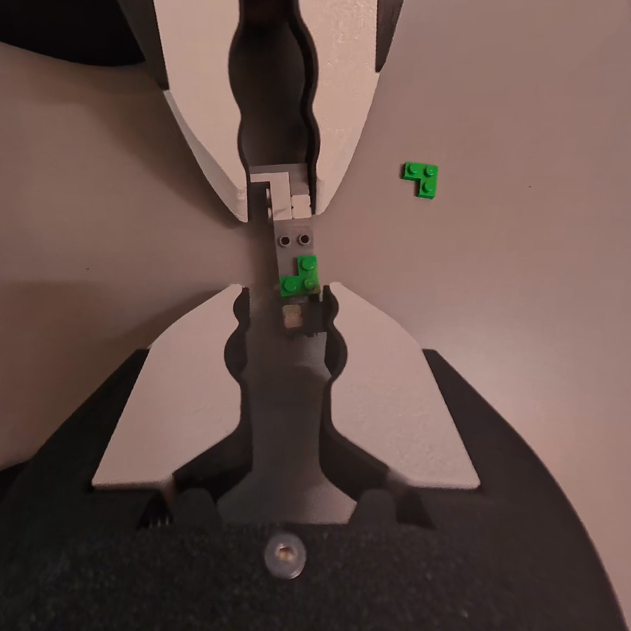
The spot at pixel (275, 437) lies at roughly 0.16 meters from the camera.
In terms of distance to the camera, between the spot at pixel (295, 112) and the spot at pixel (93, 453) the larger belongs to the spot at pixel (295, 112).
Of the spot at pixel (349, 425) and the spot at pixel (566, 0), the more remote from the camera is the spot at pixel (566, 0).
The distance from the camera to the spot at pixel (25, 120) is 0.16 meters.
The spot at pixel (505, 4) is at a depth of 0.19 meters.
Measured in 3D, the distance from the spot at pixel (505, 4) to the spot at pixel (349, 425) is 0.24 meters.
